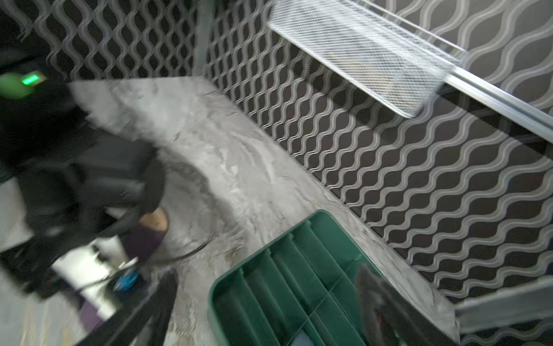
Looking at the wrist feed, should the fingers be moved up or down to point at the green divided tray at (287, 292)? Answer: down
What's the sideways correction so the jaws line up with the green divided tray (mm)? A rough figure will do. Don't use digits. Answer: right thirty-six millimetres
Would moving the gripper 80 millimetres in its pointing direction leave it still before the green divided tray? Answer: yes
